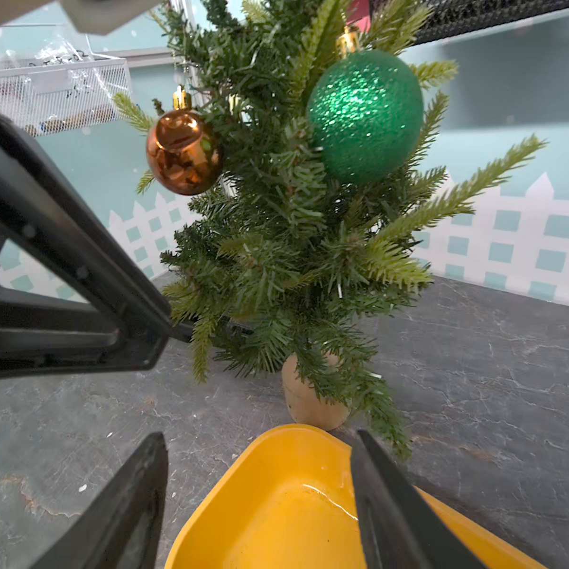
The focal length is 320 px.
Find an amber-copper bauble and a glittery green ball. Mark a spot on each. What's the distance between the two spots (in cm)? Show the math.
Amber-copper bauble: at (184, 152), depth ≈ 18.5 cm
Glittery green ball: at (367, 93), depth ≈ 14.7 cm
Offset across the image ≈ 9.5 cm
Depth offset = 18.5 - 14.7 = 3.8 cm
Straight-line distance = sqrt(offset across the image^2 + depth offset^2) = sqrt(9.5^2 + 3.8^2) = 10.2 cm
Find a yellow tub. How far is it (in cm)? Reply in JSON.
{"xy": [275, 516], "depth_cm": 28.8}
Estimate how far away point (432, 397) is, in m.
0.362
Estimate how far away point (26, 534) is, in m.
0.313
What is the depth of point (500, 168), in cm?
15.9
